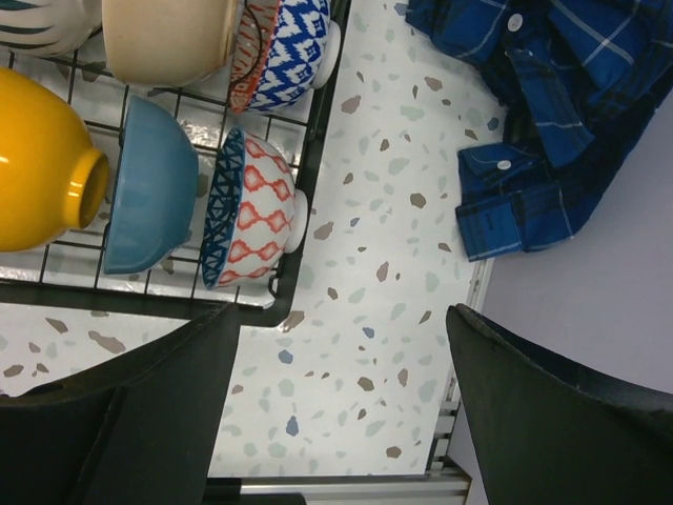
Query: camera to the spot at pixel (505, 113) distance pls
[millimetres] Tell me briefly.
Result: Estimated at 437 mm.
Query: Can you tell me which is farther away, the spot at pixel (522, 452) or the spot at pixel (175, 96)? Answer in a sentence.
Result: The spot at pixel (175, 96) sits farther back.
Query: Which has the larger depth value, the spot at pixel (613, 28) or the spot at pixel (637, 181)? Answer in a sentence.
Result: I'd go with the spot at pixel (637, 181).
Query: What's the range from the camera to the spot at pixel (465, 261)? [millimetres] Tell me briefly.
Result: Depth: 447 mm.
